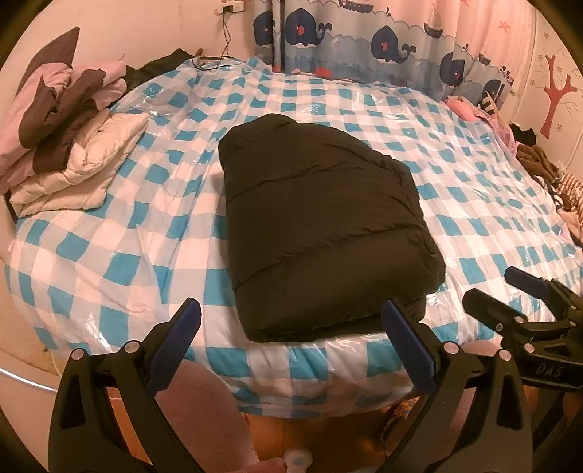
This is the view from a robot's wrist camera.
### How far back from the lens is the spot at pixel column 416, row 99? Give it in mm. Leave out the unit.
730

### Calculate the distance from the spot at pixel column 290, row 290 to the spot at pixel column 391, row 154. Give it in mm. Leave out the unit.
564

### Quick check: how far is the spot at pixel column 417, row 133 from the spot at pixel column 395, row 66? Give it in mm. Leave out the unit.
582

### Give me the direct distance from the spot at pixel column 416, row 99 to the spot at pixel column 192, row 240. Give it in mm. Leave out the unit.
1017

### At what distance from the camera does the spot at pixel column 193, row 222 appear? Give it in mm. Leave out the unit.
361

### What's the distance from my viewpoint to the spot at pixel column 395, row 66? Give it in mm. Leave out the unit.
840

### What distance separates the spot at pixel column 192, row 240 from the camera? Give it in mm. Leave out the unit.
336

